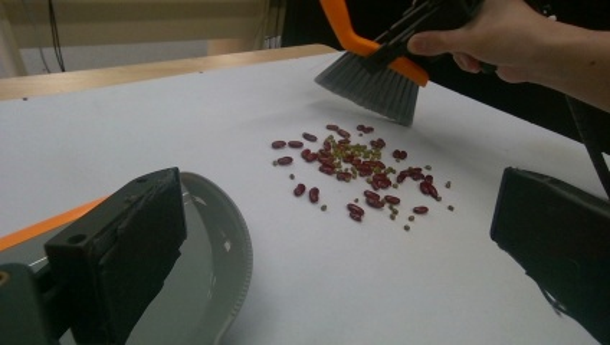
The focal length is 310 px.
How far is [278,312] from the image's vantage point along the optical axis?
186mm

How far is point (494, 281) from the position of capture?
23.6cm

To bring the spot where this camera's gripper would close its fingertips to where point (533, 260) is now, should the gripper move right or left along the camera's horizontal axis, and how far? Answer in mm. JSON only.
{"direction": "right", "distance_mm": 49}

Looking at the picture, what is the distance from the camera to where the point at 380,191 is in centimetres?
30.0

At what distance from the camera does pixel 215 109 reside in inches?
14.49

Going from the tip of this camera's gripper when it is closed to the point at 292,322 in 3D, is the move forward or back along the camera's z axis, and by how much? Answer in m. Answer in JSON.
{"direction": "forward", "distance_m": 0.071}

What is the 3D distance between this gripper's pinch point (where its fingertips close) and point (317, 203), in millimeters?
161

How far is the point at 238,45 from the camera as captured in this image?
175.1cm

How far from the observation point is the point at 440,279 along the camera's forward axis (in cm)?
22.8

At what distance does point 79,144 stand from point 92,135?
1.6 cm

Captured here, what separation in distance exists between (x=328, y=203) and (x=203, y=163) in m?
0.119

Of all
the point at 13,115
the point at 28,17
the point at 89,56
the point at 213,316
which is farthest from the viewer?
the point at 89,56

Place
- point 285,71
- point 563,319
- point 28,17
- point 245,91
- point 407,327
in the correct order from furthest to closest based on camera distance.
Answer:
1. point 28,17
2. point 285,71
3. point 245,91
4. point 563,319
5. point 407,327

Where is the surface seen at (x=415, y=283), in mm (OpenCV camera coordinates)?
(78, 79, 221)

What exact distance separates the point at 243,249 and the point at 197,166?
0.417ft

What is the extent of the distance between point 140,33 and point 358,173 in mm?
1481

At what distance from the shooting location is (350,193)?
0.291m

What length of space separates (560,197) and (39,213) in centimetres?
27.7

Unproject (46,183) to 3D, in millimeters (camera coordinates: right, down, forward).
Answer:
(-193, 8, 232)

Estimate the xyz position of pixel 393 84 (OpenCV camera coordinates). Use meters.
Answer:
(0.113, -0.113, 0.398)

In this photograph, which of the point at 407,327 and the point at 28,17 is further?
the point at 28,17

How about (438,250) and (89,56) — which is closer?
(438,250)

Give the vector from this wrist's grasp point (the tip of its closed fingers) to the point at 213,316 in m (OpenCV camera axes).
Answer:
(-0.058, 0.074, 0.051)

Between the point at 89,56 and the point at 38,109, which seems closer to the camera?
the point at 38,109

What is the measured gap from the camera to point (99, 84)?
39.6cm

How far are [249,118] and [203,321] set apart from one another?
245 millimetres

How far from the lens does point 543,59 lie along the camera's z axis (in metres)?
0.287
